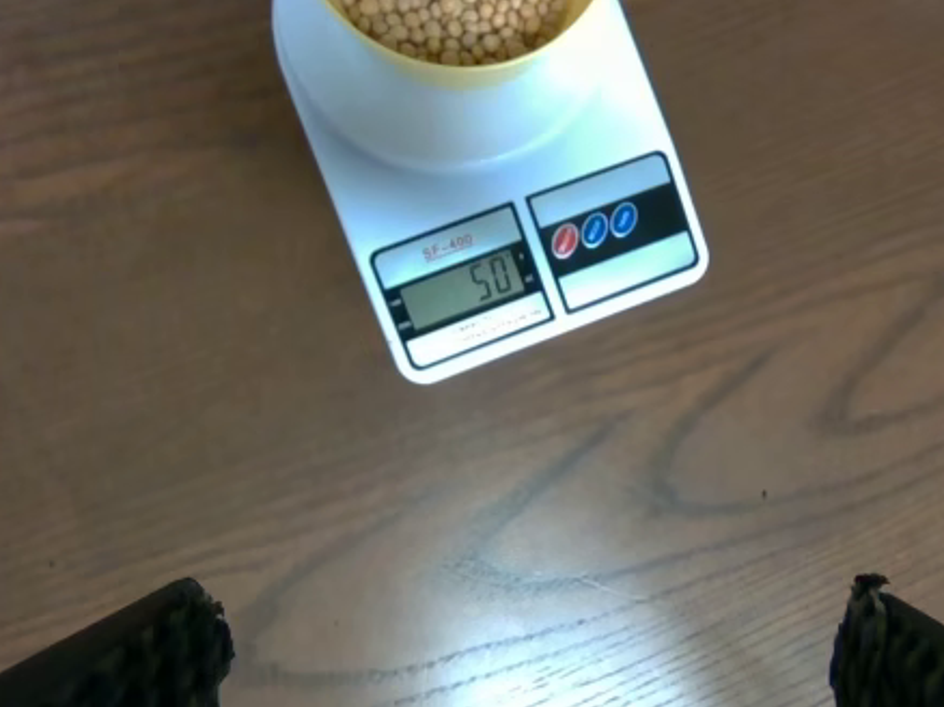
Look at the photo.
Q1. Work out how the tool tip must move in its own frame to touch the bowl at x=457, y=33.
A1. Left: 0.031 meters, up: 0.076 meters, forward: 0.237 meters

Q2. how far to the scale at x=490, y=264 from the fingertips
A2. Approx. 0.232 meters

